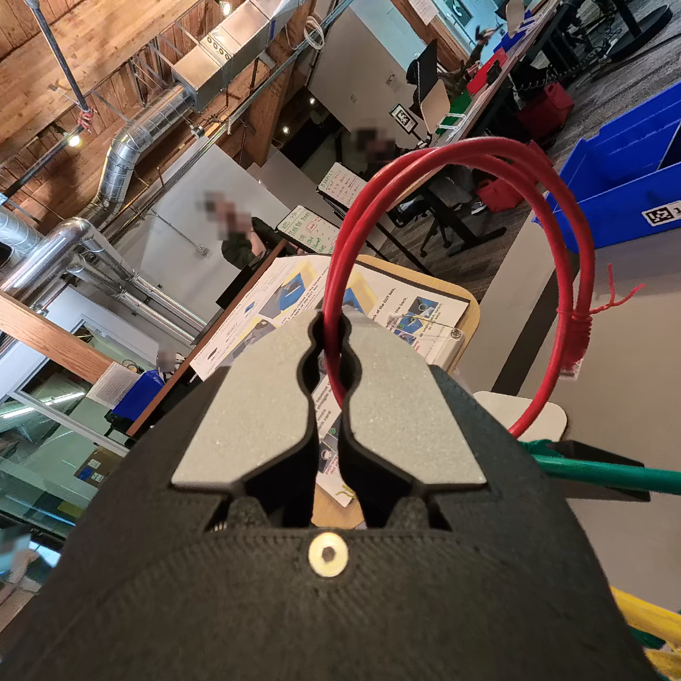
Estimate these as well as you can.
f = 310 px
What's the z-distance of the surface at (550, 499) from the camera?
I'd say 6.2 cm.
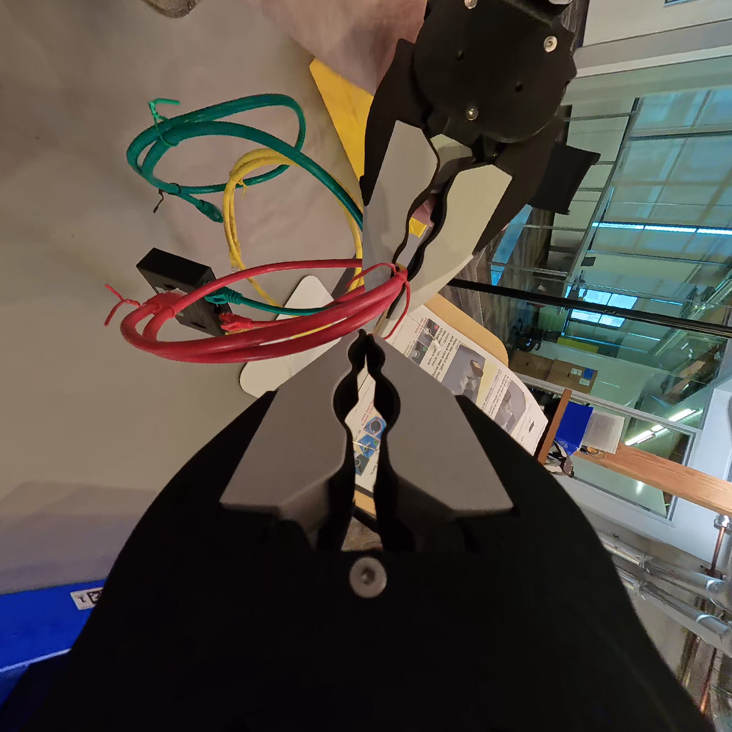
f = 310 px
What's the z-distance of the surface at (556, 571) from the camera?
I'd say 5.4 cm.
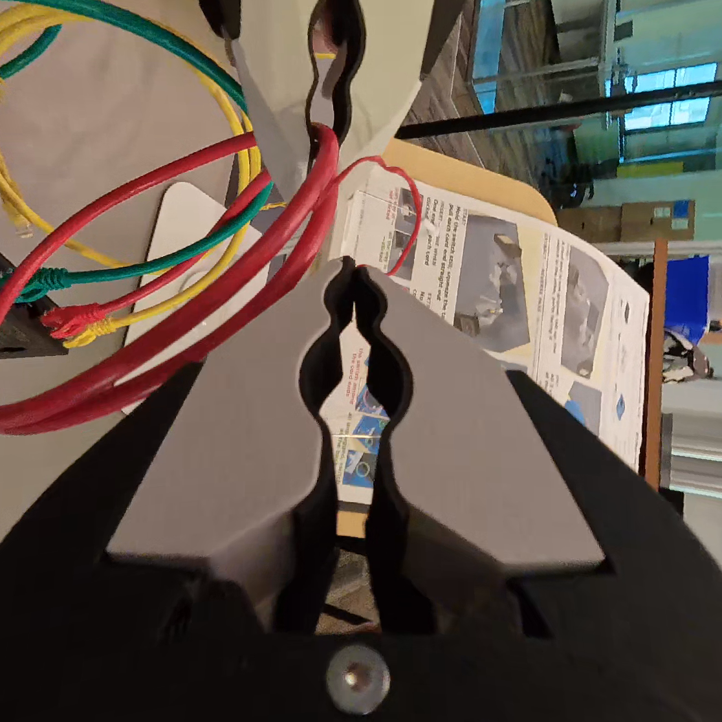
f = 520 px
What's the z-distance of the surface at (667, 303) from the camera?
I'd say 150.9 cm.
